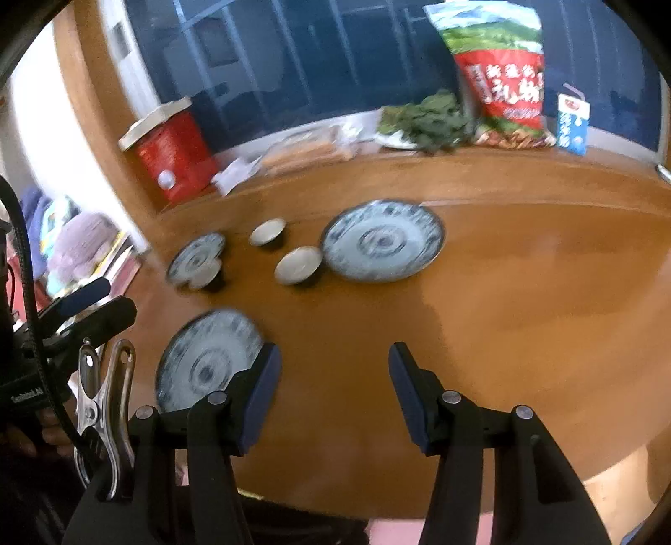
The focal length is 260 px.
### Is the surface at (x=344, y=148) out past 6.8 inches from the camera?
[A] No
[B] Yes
B

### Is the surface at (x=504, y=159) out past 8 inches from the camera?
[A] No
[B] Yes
B

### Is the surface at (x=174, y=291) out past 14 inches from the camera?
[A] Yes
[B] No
A

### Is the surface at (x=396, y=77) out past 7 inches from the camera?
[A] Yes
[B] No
A

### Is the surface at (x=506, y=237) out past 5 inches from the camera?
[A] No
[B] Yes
B

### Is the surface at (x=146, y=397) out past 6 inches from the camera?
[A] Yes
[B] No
A

